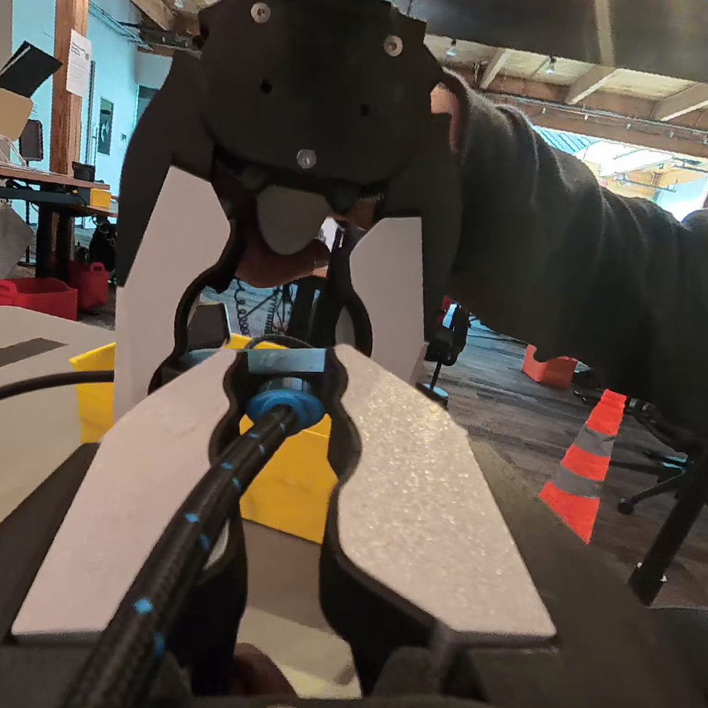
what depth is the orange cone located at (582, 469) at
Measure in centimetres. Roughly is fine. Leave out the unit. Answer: 135
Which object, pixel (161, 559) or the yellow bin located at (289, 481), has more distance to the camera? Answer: yellow bin located at (289, 481)
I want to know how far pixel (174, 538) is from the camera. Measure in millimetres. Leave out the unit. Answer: 67
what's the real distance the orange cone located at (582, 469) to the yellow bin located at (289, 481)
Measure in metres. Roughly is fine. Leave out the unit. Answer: 1.17
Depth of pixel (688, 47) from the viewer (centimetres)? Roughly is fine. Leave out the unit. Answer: 402
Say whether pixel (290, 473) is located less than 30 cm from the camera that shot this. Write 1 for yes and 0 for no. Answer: 0
